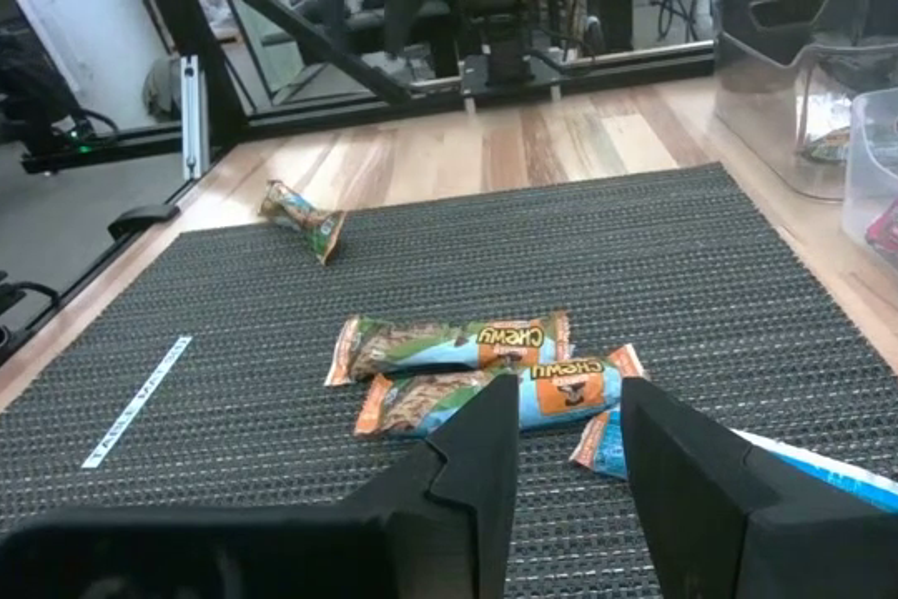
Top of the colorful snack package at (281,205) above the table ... 4 centimeters
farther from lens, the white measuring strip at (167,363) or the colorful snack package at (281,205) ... the colorful snack package
